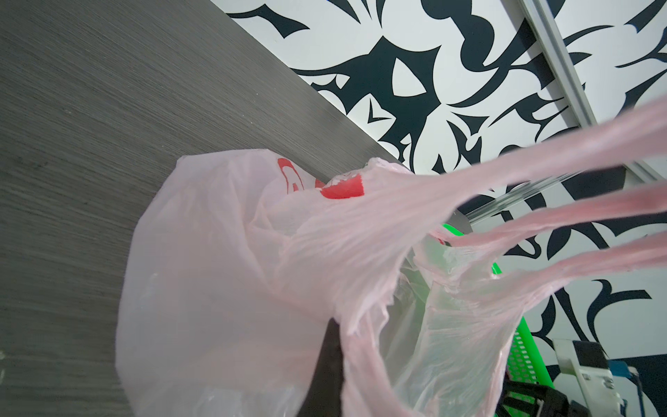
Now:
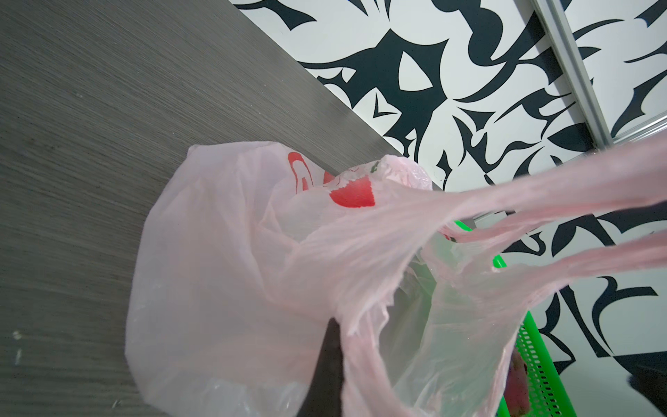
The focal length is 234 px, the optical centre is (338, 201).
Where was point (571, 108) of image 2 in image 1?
[564, 112]
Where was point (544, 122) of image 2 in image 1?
[538, 126]
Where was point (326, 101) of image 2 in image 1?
[320, 108]
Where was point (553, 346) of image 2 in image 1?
[547, 350]
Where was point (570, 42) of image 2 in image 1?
[561, 48]
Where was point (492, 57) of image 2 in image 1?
[484, 63]
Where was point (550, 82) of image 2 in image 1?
[543, 87]
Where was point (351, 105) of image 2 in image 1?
[346, 111]
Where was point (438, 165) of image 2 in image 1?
[433, 169]
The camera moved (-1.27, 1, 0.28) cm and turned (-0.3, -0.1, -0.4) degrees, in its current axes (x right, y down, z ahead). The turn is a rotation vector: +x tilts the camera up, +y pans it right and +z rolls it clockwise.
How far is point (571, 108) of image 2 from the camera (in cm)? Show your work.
In image 1: (564, 112)
Lens distortion: small
Corrected for the turn = (564, 112) rotated by (0.3, 0.1, 0.4) degrees = (566, 112)
Shift in x = 566 - 571 = -5 px, too small to triangulate
Estimated depth ≈ 65.7 cm
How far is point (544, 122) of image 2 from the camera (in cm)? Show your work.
In image 1: (538, 126)
Lens distortion: small
Corrected for the turn = (538, 126) rotated by (0.3, 0.1, 0.4) degrees = (540, 126)
Shift in x = 540 - 544 = -4 px, too small to triangulate
Estimated depth ≈ 69.2 cm
